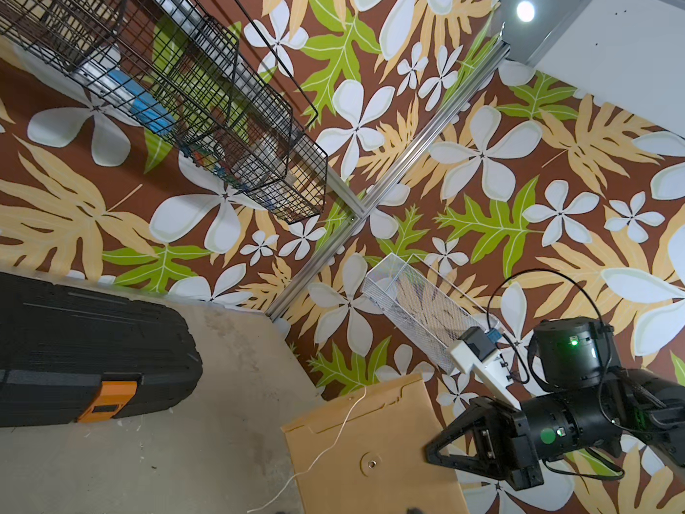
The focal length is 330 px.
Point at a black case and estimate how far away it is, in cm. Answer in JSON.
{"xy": [26, 342], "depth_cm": 29.7}
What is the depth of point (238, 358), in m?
0.645
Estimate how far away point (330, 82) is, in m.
0.591
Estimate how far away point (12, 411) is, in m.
0.286
